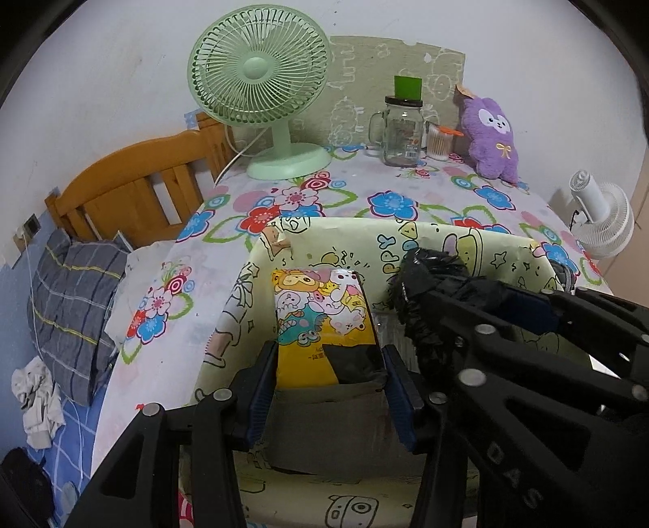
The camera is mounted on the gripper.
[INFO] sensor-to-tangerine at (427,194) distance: Not in the image
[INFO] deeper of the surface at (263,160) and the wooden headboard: The wooden headboard
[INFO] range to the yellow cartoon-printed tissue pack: 115 mm
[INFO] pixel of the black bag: (425,280)
